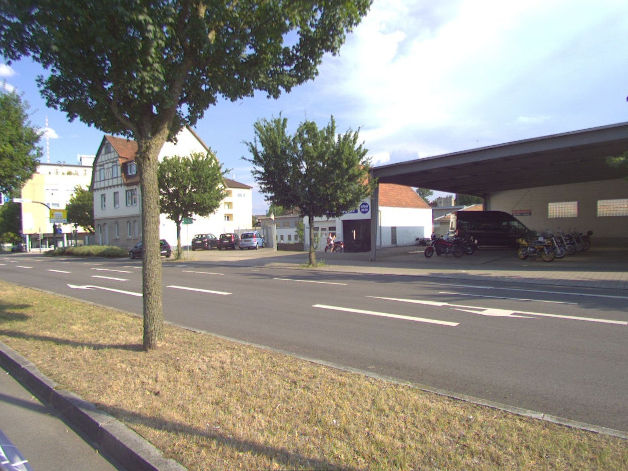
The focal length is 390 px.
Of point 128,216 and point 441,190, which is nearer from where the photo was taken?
point 441,190

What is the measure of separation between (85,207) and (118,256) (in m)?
20.7

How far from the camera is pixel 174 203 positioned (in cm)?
2613

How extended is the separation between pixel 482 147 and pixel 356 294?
1065 centimetres

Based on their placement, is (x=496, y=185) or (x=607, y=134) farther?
(x=496, y=185)

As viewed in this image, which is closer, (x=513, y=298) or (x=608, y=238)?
(x=513, y=298)

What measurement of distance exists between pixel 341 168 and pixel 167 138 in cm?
1386

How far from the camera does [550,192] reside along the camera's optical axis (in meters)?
33.1

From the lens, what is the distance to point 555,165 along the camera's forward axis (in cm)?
2270

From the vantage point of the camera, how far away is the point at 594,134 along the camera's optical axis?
592 inches

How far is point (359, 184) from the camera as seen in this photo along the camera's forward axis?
64.0 ft

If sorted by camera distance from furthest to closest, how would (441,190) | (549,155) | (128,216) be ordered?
(128,216)
(441,190)
(549,155)

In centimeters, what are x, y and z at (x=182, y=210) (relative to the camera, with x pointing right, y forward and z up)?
(-894, 2619, 161)

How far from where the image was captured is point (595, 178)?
28081 mm

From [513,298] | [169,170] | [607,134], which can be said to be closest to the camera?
[513,298]

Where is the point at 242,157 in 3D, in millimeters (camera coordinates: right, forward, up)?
(-3569, 19272, 3743)

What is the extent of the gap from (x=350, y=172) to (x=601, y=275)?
968 centimetres

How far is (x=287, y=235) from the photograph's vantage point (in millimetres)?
65734

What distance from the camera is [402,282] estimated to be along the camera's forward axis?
1283 centimetres

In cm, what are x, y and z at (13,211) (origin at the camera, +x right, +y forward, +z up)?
(-5983, 7561, 460)

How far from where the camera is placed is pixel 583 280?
40.7ft

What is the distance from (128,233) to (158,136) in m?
37.4

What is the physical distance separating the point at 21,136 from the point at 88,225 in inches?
1603
